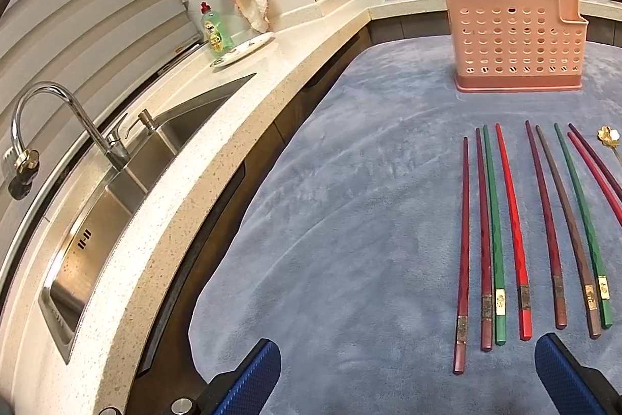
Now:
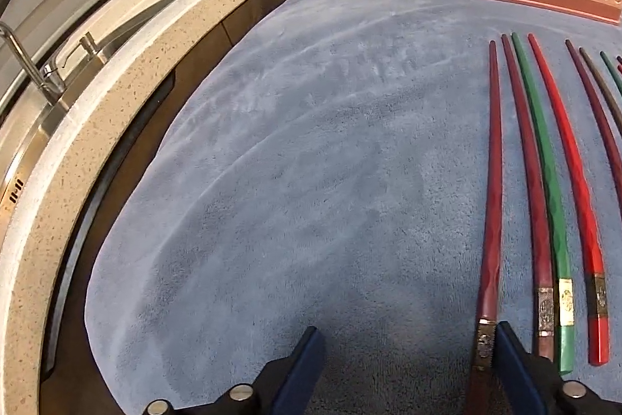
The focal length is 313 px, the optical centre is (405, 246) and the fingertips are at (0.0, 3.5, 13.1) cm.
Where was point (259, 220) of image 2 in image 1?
[324, 268]
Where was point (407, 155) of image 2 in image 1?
[409, 227]
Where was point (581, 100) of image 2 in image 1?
[528, 172]
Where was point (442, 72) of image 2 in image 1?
[431, 169]
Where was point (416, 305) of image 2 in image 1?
[413, 307]
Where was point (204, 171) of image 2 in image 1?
[284, 238]
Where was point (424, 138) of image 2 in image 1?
[419, 215]
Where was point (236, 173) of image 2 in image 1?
[307, 240]
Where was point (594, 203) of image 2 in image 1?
[526, 243]
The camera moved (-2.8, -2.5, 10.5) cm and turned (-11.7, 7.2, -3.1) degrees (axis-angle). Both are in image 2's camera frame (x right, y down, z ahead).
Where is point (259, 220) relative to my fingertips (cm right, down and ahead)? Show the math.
Same point in image 1: (324, 268)
Lens distortion: too large to triangulate
Depth by eye: about 14.1 cm
Right of the camera: about -7.1 cm
Down from the camera: about -1.2 cm
From the fingertips = (right, down, depth) - fingertips = (-7.1, -1.2, 14.1) - (0.0, 3.5, 13.1) = (-7.1, -4.7, 1.0) cm
Between the fingers? no
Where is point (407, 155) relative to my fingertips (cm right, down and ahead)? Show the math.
Same point in image 1: (409, 227)
Lens distortion: small
Without the rotation = (409, 227) rotated by (11.7, -7.2, 3.1) degrees = (372, 160)
Parallax in x = 372 - 407 = -35 px
Pixels from centre = 372 - 405 = -33 px
Depth = (focal length * move right - pixels from centre * move ahead) / parallax = (313 * (-2.8) - (-33) * 10.5) / (-35) = (-876.4 - (-346.5)) / (-35) = -529.9 / (-35) = 15.1 cm
Right of the camera = (x - centre x) * depth / focal length = (407 - 405) * 15.1 / 313 = 0.1 cm
Down from the camera = (y - centre y) * depth / focal length = (155 - 246) * 15.1 / 313 = -4.4 cm
From the fingertips = (right, down, depth) - fingertips = (0.1, -4.4, 15.1) - (0.0, 3.5, 13.1) = (0.1, -7.9, 2.0) cm
Between the fingers? no
